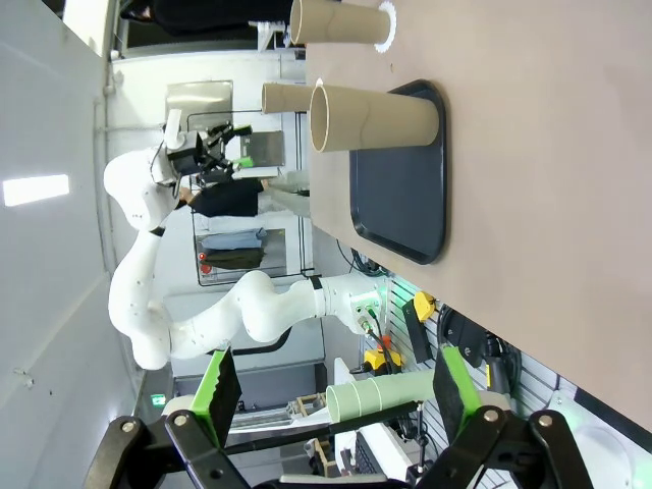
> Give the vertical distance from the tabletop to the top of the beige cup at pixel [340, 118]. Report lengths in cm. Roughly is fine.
It reaches 16 cm.
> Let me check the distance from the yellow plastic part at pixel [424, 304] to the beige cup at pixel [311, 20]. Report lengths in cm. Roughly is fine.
They're about 61 cm apart.
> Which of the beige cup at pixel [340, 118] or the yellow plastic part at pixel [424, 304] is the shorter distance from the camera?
I'd say the beige cup.
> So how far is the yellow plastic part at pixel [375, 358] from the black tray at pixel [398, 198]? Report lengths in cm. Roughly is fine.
Straight line: 51 cm.
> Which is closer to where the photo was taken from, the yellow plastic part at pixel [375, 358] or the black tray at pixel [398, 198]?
The black tray is in front.
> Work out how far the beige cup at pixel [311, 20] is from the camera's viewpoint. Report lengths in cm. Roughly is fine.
Close to 49 cm.
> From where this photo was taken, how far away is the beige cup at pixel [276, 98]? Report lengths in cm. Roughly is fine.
About 90 cm.
